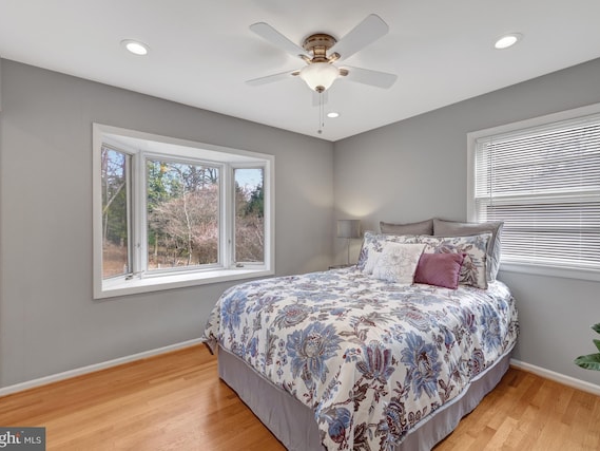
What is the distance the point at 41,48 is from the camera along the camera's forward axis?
2.13 metres

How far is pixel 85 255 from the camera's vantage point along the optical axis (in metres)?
2.58

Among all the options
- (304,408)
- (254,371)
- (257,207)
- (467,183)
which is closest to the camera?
(304,408)

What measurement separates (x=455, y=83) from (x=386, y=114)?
2.78 ft

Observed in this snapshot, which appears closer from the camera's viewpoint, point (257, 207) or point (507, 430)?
point (507, 430)

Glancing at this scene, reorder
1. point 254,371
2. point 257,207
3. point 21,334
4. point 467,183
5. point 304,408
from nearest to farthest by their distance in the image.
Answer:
1. point 304,408
2. point 254,371
3. point 21,334
4. point 467,183
5. point 257,207

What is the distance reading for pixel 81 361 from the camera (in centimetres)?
256

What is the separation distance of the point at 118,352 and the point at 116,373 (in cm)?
21

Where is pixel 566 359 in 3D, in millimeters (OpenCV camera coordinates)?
(2140, 1072, 2276)

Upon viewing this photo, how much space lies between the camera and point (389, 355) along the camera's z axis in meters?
1.35

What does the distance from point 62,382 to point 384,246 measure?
293 centimetres

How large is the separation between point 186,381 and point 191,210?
1971 mm

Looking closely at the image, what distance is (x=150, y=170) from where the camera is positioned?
3389mm

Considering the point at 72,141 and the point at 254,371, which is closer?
the point at 254,371

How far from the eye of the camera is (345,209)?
4.26 meters

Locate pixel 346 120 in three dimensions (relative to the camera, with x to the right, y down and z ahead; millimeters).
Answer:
(564, -1254, 3509)

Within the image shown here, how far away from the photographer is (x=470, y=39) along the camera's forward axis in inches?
75.5

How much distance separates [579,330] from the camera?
2.22 metres

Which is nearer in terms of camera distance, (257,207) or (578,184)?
(578,184)

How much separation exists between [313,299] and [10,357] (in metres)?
2.33

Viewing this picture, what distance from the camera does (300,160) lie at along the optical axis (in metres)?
4.04

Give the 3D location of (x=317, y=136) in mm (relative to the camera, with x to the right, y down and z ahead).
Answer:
(265, -1267, 4192)

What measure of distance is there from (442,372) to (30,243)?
304 cm
